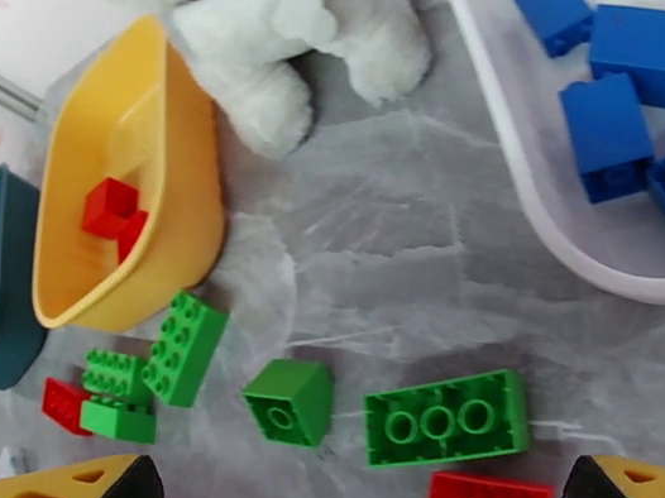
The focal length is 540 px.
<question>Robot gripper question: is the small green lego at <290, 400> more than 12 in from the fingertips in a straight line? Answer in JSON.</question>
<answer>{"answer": false}</answer>
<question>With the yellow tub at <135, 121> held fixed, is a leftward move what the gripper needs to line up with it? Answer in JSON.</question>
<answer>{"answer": true}</answer>
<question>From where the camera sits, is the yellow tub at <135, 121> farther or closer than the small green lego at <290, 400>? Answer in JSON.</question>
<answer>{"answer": "farther"}</answer>
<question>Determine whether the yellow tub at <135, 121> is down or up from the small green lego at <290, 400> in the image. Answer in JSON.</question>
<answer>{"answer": "up"}</answer>
